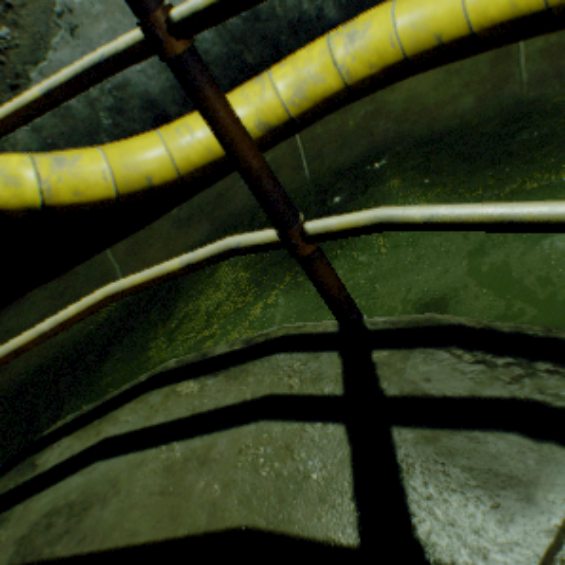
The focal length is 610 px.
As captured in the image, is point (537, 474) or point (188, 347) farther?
point (188, 347)

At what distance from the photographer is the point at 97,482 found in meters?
1.48

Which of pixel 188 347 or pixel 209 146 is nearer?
pixel 188 347

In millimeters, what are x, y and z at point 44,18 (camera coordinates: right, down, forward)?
(-1551, -1737, 4313)

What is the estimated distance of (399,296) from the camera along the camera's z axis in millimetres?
3079

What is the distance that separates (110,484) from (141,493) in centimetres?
12

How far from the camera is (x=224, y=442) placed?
4.39ft

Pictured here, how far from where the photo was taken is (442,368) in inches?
45.4

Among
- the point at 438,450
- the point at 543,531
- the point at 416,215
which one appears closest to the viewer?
the point at 543,531

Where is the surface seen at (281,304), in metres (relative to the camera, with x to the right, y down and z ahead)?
(0.01, 0.14, 3.63)

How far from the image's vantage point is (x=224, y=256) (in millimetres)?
1448

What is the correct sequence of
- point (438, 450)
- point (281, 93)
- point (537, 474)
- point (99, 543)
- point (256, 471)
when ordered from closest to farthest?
point (537, 474) < point (438, 450) < point (256, 471) < point (99, 543) < point (281, 93)

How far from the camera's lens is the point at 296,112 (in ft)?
14.2

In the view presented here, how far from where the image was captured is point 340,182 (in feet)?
13.2

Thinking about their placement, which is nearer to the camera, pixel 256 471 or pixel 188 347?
pixel 256 471

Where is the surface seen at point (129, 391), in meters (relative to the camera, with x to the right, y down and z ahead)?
(-0.42, 0.31, 1.73)

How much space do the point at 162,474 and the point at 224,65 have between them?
149 inches

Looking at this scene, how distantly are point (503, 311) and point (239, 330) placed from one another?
1.63 m

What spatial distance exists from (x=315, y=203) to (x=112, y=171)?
138 centimetres

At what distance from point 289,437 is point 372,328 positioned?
31 cm

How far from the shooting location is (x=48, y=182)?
4.07 m

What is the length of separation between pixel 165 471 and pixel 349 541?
1.79ft

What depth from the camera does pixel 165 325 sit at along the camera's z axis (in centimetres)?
391
